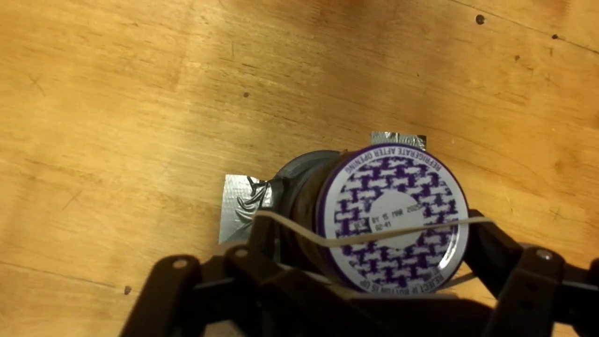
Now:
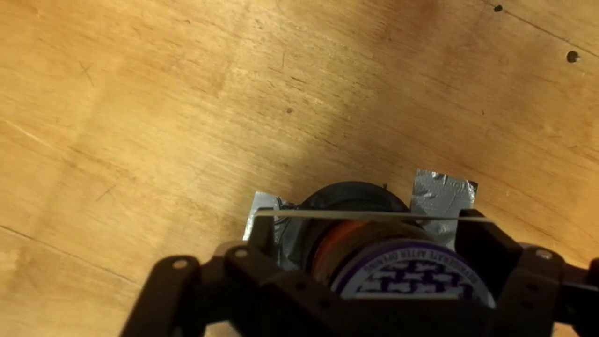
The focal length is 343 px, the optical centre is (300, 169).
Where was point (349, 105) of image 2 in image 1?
[300, 83]
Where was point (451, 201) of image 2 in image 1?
hidden
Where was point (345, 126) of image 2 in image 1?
[299, 102]
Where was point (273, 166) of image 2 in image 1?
[239, 148]
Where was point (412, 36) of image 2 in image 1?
[344, 16]
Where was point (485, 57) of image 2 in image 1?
[409, 27]
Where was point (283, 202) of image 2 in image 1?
[254, 181]
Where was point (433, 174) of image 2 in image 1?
[386, 134]
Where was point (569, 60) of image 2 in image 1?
[478, 22]
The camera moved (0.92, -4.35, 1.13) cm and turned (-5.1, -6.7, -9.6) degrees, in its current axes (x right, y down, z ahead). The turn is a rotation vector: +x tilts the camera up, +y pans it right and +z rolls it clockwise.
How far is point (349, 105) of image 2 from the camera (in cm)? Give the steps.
Match in image 1: (300, 83)
Lens distortion: small
Corrected for the turn = (300, 83) rotated by (5.1, 6.7, 9.6) degrees = (358, 54)
Disparity in y = 54 - 105 = -51 px
Pixels from centre = 54 - 169 = -115 px
Depth = (focal length * move down - pixels from centre * move ahead) / disparity = (343 * (-4.35) - (-115) * 1.13) / (-51) = (-1492.05 - (-129.95)) / (-51) = -1362.1 / (-51) = 26.7 cm
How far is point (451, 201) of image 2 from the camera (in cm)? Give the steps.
Match in image 1: hidden, so can't triangulate
Estimated depth ≈ 26.6 cm
